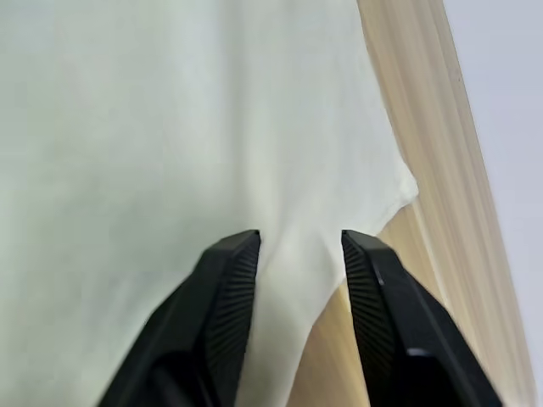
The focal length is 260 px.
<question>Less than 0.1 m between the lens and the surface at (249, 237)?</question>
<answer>yes</answer>
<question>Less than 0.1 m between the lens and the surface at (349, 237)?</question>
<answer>yes</answer>
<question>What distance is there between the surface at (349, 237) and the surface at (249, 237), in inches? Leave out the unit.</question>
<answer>1.3</answer>
